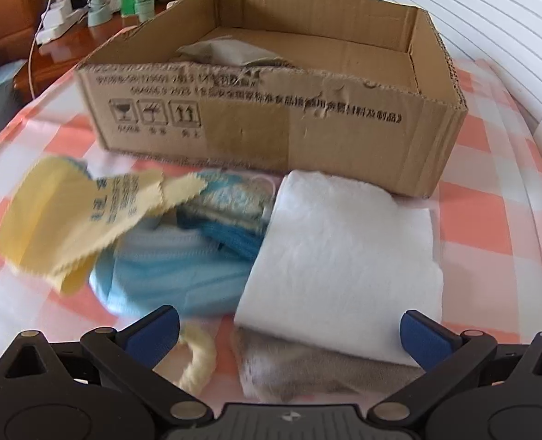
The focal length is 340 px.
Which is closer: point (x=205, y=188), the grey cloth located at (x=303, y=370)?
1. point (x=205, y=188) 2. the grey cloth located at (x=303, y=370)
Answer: 2
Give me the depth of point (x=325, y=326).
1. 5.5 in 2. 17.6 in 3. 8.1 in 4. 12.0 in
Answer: 1
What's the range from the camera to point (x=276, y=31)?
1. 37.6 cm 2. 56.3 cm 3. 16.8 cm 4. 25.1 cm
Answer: 1
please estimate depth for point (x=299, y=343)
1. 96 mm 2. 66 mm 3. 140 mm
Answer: 3
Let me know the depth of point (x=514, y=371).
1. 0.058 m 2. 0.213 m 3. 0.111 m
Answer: 1
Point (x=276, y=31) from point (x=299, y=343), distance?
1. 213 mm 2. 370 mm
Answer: 2
